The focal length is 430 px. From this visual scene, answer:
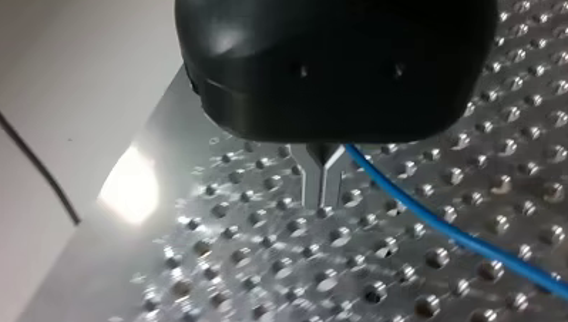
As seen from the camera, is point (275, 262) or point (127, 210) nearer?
point (275, 262)

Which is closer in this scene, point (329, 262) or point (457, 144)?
point (329, 262)

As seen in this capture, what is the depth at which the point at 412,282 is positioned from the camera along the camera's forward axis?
0.557ft

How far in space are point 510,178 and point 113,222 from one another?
0.620ft

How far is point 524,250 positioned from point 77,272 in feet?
0.65

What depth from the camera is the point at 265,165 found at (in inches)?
8.70

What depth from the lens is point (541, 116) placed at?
0.20 m

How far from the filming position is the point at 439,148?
0.20m

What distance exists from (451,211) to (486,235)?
16 millimetres

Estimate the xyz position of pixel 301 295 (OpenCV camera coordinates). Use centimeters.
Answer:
(0.7, 5.5, 17.6)

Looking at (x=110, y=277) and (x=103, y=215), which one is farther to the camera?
(x=103, y=215)

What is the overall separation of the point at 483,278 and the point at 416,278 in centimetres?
2.5

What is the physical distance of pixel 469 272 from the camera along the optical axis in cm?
16.7

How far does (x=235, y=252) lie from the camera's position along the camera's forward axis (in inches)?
7.67

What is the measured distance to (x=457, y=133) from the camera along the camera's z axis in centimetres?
20.6

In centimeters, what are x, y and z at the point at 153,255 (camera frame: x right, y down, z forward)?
(-6.2, 4.5, 20.3)

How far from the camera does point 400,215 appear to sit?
0.19 m
